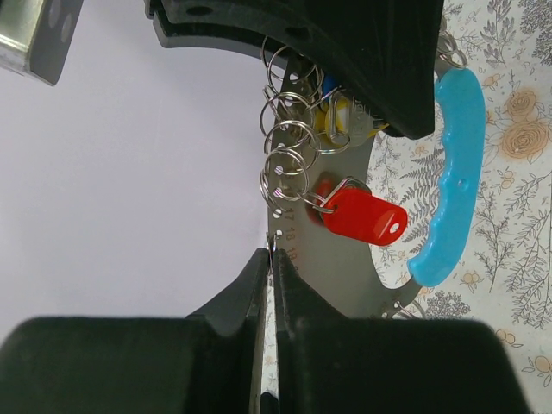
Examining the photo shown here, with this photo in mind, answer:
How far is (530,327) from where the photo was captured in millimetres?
300

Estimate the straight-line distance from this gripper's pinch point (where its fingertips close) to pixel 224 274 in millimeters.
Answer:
581

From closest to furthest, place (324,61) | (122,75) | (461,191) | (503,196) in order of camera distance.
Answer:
(324,61)
(461,191)
(503,196)
(122,75)

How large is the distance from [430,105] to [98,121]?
23.21 inches

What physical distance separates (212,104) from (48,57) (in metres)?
0.610

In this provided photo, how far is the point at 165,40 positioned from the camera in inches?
5.06

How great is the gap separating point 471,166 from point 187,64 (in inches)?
24.52

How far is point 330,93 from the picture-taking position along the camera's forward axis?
140 mm

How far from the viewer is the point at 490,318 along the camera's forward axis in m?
0.329

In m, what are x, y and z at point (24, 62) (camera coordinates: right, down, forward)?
(-0.074, -0.043, 0.097)

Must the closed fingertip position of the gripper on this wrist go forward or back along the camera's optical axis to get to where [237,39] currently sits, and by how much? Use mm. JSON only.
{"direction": "back", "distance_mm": 19}

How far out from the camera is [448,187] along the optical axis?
0.581ft

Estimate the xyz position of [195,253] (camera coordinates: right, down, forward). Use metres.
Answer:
(-0.166, 0.084, 0.675)

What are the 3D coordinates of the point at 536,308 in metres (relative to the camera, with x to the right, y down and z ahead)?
(0.233, 0.088, 0.300)

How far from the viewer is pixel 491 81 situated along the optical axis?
38.3cm

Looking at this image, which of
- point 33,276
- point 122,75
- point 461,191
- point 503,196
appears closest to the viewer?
point 461,191

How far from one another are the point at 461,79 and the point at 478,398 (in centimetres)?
17.3

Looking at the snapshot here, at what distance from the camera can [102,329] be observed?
0.034 m

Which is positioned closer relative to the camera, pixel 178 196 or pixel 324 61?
pixel 324 61

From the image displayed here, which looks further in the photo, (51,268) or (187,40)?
(51,268)

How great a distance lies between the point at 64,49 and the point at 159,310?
0.593 meters

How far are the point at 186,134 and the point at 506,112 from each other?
1.731 feet

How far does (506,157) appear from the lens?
350 mm

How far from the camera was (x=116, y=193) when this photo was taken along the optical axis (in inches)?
23.48

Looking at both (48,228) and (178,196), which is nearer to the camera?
(48,228)

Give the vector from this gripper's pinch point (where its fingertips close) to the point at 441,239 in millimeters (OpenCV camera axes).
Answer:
(93, -3, 32)

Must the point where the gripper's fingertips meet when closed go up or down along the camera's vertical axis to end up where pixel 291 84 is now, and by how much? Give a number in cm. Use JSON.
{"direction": "up", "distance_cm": 7.1}
